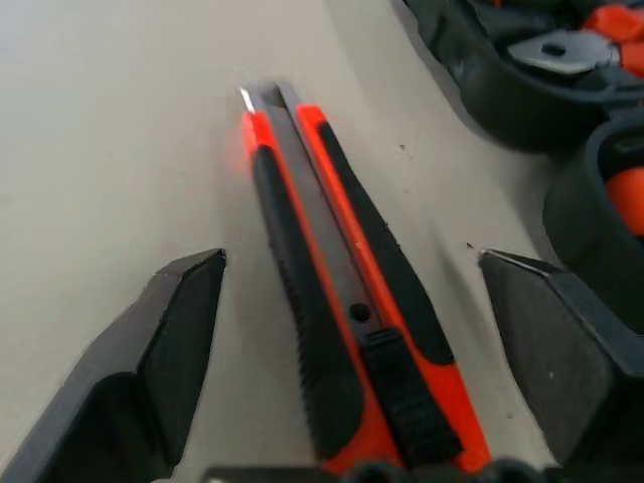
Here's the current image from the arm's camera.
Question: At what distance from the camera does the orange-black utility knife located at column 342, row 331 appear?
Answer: About 95 mm from the camera.

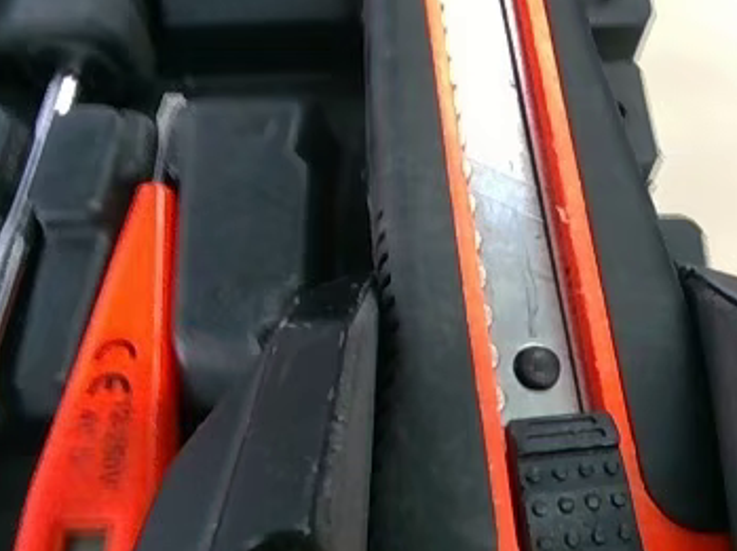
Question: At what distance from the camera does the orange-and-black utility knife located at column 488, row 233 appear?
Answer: About 101 mm from the camera.

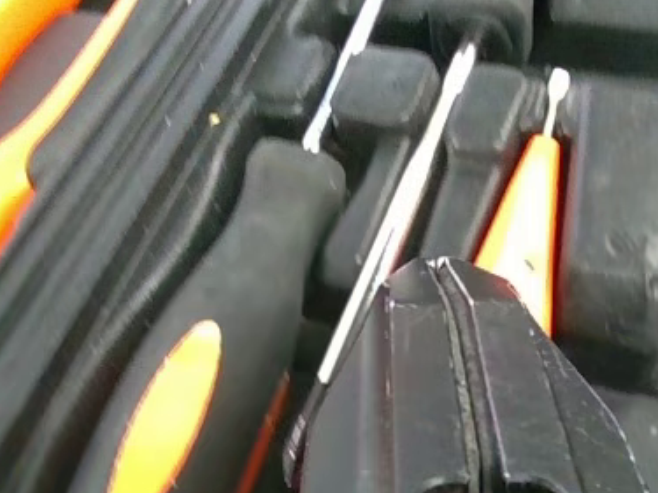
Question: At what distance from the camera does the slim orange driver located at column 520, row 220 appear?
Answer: About 112 mm from the camera.

